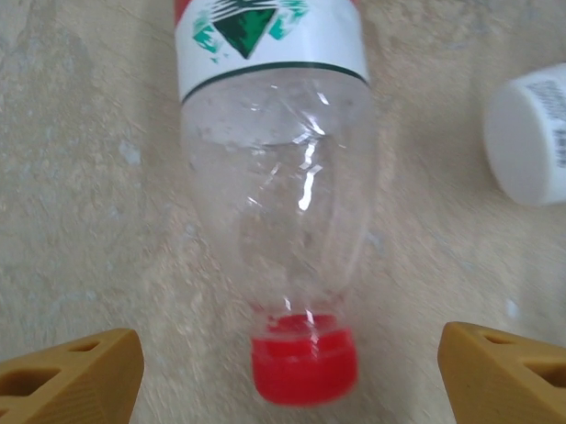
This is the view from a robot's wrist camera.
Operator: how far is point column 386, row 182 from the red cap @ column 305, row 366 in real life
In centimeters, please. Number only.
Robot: 7.7
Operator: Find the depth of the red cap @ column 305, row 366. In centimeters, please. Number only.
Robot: 9.6
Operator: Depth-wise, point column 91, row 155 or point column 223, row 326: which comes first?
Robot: point column 223, row 326
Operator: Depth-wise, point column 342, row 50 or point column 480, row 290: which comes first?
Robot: point column 342, row 50
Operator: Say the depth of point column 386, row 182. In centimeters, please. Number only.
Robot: 13.9
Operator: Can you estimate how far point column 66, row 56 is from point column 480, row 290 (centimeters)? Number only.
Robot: 22.9
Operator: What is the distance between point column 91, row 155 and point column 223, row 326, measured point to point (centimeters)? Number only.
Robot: 10.7
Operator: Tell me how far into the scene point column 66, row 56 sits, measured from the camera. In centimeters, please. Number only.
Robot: 19.4
